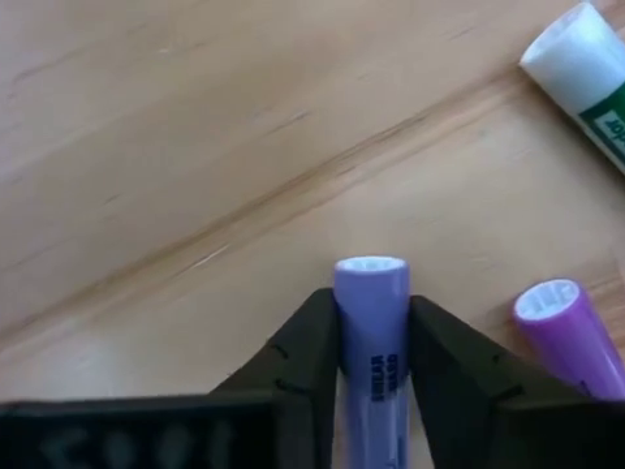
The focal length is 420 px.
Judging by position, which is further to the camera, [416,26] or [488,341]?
[416,26]

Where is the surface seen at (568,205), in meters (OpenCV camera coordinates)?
(0.069, -0.008, 0.109)

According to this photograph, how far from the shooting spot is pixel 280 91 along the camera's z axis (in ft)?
0.33

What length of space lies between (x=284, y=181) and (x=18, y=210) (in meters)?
0.06

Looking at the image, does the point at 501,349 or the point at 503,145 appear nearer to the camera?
the point at 501,349

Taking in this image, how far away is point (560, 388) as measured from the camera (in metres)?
0.06

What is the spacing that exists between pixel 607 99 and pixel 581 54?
0.041ft

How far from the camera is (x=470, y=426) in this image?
0.213ft

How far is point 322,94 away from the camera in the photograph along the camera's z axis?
101mm

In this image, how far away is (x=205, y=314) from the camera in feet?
0.34

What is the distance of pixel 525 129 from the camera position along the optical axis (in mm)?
106

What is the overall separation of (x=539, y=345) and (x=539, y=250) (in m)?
0.03

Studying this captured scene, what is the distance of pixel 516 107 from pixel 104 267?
4.28 inches

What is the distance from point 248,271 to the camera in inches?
4.12

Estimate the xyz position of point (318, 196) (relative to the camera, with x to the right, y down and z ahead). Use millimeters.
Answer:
(2, -9, 104)

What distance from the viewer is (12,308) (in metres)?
0.10

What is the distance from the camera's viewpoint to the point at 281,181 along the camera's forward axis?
0.10m

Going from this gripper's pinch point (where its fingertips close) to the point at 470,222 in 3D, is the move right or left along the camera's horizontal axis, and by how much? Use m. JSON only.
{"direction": "right", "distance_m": 0.024}

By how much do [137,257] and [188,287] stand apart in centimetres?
1.4

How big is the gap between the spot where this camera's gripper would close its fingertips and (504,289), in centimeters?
3.6

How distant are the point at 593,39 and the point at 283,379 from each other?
0.316 ft

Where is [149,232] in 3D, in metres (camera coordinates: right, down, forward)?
(-0.038, 0.000, 0.102)

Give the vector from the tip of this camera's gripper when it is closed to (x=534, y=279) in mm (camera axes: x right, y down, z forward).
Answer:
(44, -8, 3)

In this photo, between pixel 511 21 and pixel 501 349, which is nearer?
pixel 501 349
